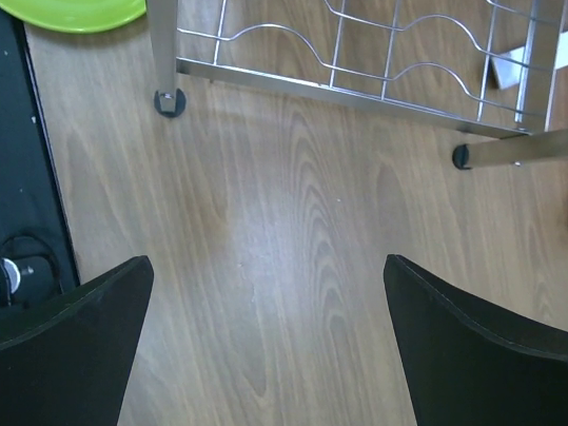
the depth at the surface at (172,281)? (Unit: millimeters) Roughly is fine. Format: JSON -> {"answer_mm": 323}
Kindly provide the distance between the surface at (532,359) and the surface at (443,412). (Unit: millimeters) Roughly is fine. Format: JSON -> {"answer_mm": 43}
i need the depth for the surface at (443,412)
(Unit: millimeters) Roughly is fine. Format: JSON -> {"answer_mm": 96}
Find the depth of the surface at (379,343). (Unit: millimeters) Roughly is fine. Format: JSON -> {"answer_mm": 368}
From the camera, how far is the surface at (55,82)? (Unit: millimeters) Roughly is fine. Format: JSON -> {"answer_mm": 296}
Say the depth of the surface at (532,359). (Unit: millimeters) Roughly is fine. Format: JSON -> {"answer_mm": 61}
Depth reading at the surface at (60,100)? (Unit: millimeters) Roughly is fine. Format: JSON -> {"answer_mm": 297}
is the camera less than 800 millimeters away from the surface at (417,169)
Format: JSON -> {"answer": true}
